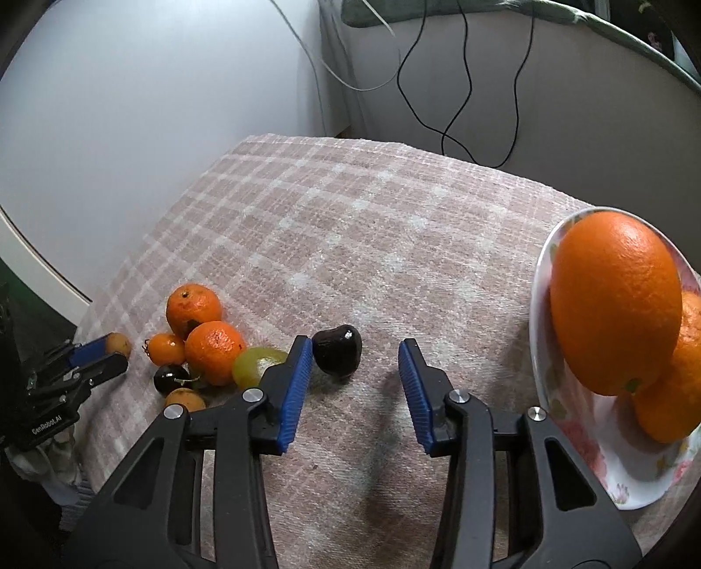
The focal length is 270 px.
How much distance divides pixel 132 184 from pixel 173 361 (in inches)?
10.47

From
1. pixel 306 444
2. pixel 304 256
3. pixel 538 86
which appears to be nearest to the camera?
pixel 306 444

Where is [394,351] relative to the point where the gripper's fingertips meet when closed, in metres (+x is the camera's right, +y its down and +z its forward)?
(0.021, 0.002, 0.005)

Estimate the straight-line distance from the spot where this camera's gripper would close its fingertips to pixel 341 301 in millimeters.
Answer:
37

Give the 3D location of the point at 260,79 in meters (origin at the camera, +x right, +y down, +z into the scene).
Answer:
(-0.152, -0.328, 0.341)

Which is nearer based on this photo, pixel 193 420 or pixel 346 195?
pixel 193 420

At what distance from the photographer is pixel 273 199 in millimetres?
231

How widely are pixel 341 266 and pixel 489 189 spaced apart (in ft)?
0.438

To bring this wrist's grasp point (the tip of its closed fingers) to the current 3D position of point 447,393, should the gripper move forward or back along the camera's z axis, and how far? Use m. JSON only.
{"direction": "back", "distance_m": 0.052}

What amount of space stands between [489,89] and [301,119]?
1.157ft

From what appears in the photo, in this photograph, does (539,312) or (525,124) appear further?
(525,124)

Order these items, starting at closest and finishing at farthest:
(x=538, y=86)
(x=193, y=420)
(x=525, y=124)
(x=193, y=420), (x=538, y=86), (x=525, y=124)

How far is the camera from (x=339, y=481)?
0.100 metres

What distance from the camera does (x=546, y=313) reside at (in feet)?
0.312

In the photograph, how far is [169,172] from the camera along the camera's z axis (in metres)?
0.291

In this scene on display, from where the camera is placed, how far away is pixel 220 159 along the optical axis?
12.81 inches

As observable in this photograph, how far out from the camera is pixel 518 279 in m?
0.141

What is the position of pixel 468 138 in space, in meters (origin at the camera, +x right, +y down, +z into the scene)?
(0.217, -0.258, 0.426)

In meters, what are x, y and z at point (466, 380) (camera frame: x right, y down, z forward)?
(0.056, 0.051, 0.118)

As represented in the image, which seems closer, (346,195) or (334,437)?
(334,437)

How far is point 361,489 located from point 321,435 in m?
0.034

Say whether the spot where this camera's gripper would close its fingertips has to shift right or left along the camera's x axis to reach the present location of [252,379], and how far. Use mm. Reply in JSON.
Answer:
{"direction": "left", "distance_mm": 47}

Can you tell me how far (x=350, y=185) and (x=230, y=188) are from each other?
14.1 cm

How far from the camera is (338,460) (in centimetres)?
10.7

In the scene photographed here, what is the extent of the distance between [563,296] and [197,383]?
0.608 ft

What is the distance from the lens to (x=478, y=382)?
11.5cm

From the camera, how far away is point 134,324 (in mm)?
181
